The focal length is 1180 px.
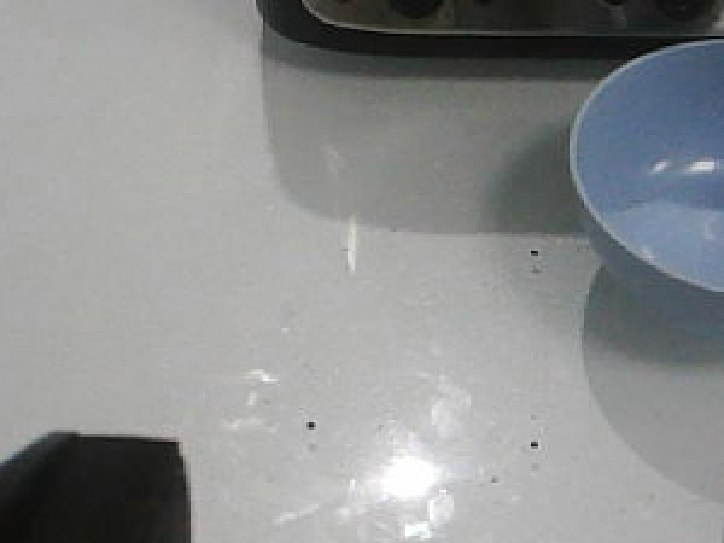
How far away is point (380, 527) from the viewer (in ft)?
1.282

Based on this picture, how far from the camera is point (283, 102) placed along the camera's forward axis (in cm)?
53.6

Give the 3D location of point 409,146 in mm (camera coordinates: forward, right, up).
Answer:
(511, 20, 54)

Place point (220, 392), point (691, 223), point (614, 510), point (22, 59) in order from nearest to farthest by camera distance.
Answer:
1. point (614, 510)
2. point (220, 392)
3. point (691, 223)
4. point (22, 59)

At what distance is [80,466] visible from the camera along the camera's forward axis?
10.8cm

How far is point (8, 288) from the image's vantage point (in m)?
0.474

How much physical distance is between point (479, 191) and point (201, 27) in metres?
0.174

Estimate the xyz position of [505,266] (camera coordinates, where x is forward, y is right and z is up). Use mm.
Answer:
(461, 56, 2)

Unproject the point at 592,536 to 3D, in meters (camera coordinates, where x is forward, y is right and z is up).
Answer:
(0.382, 0.075, -0.086)

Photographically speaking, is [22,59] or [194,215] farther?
[22,59]

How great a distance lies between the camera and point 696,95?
0.460 meters

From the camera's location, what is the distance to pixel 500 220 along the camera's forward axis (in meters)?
0.478

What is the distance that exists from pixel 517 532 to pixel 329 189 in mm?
177

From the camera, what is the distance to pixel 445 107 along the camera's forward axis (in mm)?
527

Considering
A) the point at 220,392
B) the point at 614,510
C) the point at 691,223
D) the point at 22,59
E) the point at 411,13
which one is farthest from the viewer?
the point at 22,59

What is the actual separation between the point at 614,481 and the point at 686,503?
0.081 ft

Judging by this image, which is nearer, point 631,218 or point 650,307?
point 650,307

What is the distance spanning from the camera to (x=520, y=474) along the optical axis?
1.309 feet

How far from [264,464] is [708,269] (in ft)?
0.603

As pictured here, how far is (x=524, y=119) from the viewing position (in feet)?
1.698

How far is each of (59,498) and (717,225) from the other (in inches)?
15.65

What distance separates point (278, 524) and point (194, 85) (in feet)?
0.764

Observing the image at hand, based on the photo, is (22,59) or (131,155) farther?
(22,59)
